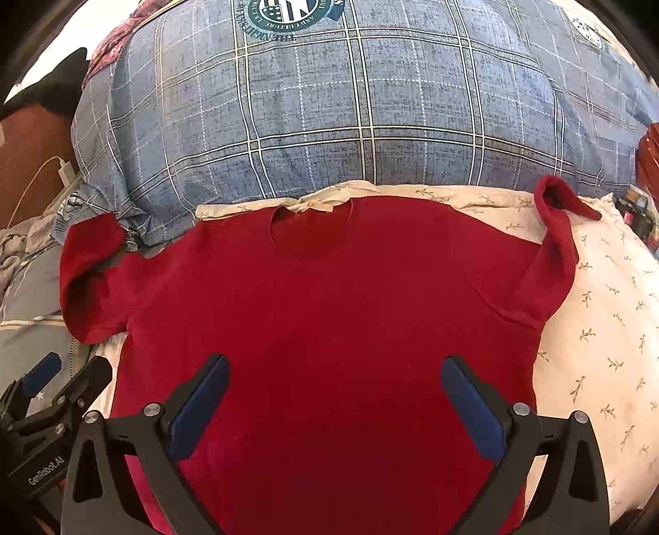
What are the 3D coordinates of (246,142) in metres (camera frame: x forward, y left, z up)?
(0.293, 0.119, 0.190)

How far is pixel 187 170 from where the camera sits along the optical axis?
307mm

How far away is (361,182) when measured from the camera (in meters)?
0.32

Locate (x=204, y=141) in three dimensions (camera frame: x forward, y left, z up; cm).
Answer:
(29.3, 18.8, 20.4)

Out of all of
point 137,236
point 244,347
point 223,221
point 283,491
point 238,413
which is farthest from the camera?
point 137,236

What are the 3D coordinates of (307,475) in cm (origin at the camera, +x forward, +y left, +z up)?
(12.0, 1.6, -11.7)

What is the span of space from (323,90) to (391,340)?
306mm

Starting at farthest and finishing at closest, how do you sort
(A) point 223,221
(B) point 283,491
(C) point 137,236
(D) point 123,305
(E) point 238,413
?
(C) point 137,236 > (A) point 223,221 > (D) point 123,305 > (E) point 238,413 > (B) point 283,491

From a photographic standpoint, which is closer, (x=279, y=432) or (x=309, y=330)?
(x=279, y=432)

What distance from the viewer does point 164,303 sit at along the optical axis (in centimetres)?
22.2

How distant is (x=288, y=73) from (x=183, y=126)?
0.17m

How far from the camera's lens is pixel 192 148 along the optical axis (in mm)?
295

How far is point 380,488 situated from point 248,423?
0.311 feet

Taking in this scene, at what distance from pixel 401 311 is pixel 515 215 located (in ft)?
0.70

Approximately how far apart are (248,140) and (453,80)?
29.1cm

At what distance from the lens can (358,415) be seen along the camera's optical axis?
14.1 cm

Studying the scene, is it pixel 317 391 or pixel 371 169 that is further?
pixel 371 169

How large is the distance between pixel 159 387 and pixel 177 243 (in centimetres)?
19.9

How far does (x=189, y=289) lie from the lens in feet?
0.75

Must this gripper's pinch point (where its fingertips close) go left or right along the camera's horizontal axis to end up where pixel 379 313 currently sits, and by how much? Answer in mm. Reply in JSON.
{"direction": "right", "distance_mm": 33}

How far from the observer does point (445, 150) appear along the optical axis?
28.6cm

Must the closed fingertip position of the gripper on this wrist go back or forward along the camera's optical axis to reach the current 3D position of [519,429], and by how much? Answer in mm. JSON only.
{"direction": "back", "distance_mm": 76}

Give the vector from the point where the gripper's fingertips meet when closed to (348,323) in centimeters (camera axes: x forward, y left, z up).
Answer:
(5.8, -0.9, 0.6)

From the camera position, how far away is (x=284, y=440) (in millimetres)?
137

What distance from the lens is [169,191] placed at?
33.0 cm

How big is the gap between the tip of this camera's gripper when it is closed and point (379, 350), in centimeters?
5.0

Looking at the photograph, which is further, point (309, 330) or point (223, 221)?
point (223, 221)
